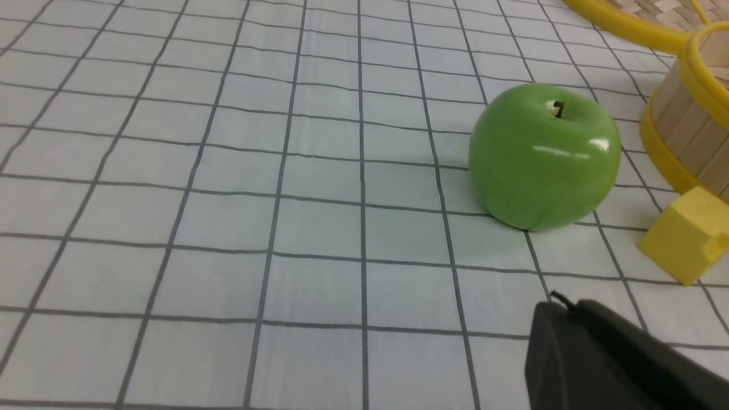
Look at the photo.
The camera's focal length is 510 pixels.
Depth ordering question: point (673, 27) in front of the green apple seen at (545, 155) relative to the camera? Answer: Nope.
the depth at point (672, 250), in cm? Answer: About 28.8 centimeters.
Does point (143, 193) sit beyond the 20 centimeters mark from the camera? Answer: Yep.
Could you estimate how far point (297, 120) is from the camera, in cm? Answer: About 34.2 centimeters.
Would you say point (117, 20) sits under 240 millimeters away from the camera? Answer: Nope.
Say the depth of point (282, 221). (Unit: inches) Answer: About 10.9 inches.
